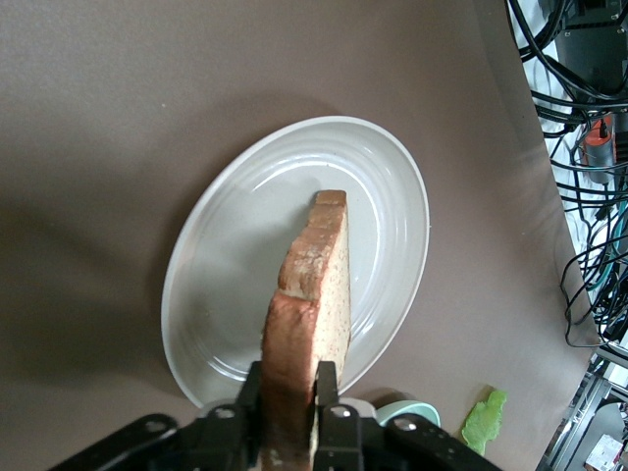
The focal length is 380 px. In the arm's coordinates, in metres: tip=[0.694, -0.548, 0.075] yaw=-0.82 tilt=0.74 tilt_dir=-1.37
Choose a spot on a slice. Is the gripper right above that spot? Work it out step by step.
Slice: at (308, 319)
Going straight down, the gripper lands at: (221, 307)
Offset right in the image ≈ -0.007 m, after correcting for the viewing angle (in raw pixels, the point is right of the landing spot)
Offset up in the image ≈ 0.052 m, after correcting for the viewing angle (in raw pixels, the point is below the landing spot)
Image right, in the arm's axes = (cos(yaw), sin(yaw)) = (cos(-0.82), sin(-0.82)) = (0.682, -0.731)
Image up, in the arm's axes = (-sin(yaw), cos(yaw)) = (0.731, 0.682)
Move = offset right × image right + offset up × image up = -0.007 × (0.682, -0.731) + 0.052 × (0.731, 0.682) = (0.033, 0.041) m
Goal = tip + move = (0.694, -0.548) + (0.033, 0.041) = (0.727, -0.507) m
Distance to move = √(0.033² + 0.041²) = 0.053 m
Lined up (within 0.02 m)? 0.053 ≥ 0.02, so no
